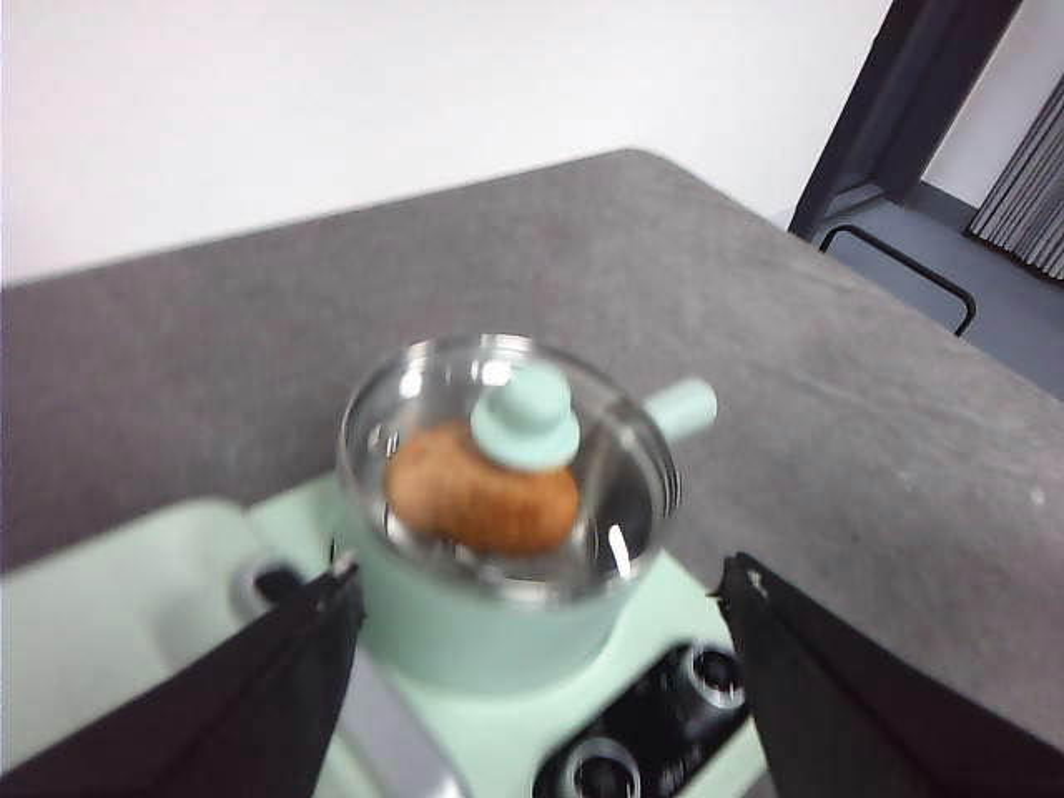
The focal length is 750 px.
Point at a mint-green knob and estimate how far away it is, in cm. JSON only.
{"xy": [526, 428], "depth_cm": 32.0}
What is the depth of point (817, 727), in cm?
8.8
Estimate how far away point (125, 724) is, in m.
0.077
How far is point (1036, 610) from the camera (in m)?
0.553
